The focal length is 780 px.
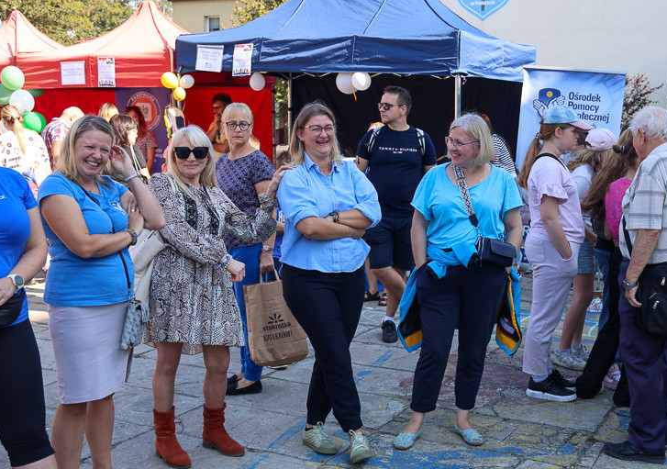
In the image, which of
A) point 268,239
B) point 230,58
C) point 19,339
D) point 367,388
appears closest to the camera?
point 19,339

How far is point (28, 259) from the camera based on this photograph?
276 centimetres

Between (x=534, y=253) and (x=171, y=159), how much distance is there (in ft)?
7.89

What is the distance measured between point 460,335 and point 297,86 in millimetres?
8595

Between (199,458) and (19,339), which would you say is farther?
(199,458)

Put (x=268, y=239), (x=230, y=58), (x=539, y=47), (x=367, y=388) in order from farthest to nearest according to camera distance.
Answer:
(x=539, y=47)
(x=230, y=58)
(x=367, y=388)
(x=268, y=239)

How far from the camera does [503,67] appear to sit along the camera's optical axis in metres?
9.18

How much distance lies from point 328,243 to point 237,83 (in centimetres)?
979

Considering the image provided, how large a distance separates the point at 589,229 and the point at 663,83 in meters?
17.7

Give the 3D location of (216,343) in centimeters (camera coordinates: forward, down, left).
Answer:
(363, 52, 55)

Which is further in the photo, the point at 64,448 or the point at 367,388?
the point at 367,388

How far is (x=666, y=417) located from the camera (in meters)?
3.93

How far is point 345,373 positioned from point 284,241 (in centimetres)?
71

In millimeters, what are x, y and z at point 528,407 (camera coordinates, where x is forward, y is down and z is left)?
(4686, 1047, -1178)

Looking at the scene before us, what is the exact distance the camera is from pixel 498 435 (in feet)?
13.8

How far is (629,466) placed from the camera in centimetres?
380

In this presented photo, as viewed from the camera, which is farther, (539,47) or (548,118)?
(539,47)

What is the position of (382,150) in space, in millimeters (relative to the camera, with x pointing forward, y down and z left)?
(6417, -689, -396)

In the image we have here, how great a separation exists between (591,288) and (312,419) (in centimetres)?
231

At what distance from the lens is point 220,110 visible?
331 inches

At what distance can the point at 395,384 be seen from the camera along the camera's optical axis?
5.13m

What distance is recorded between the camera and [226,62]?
9456 millimetres

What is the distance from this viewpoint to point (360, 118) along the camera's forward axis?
1265 centimetres
